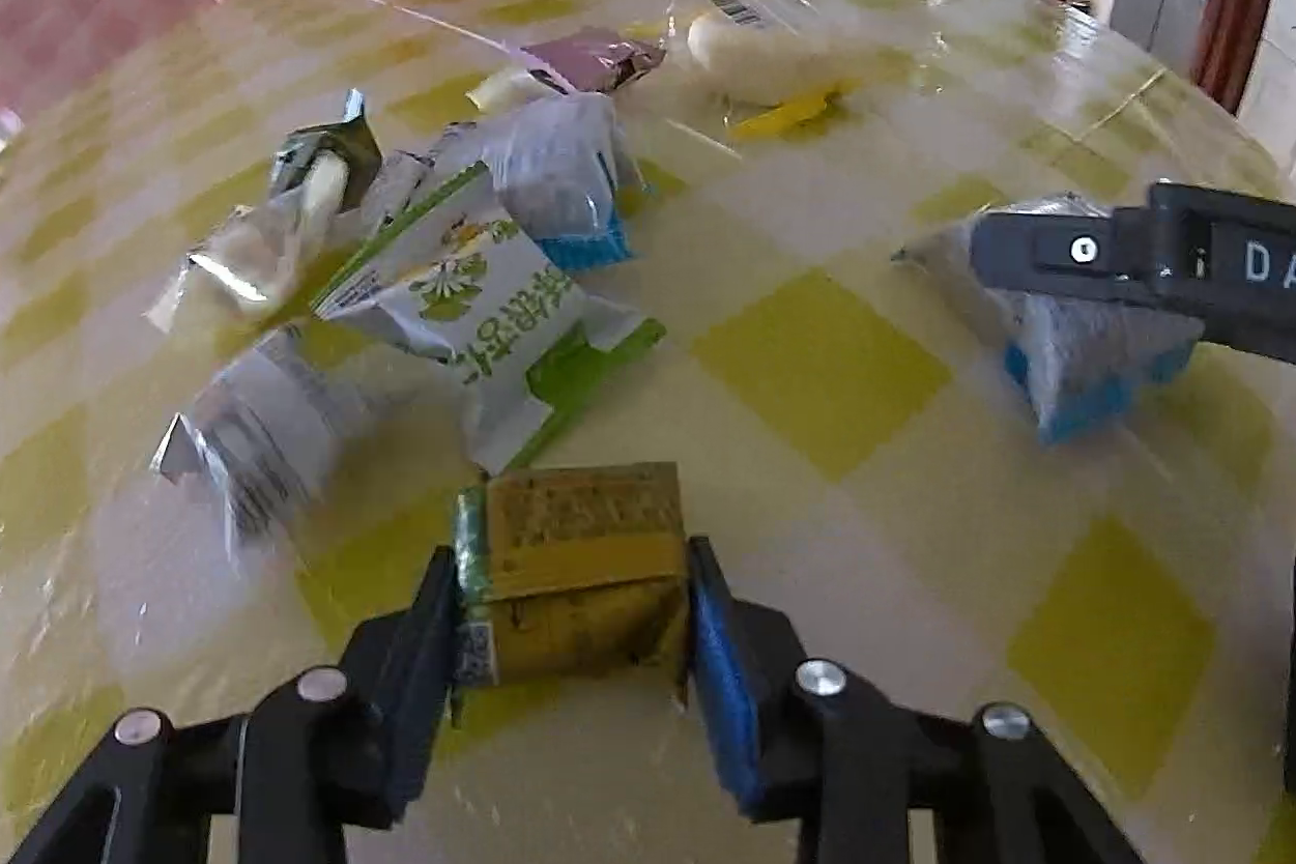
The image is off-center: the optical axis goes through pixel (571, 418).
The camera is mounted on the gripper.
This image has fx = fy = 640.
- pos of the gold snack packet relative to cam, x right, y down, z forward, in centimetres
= (0.1, 2.7, 10.6)
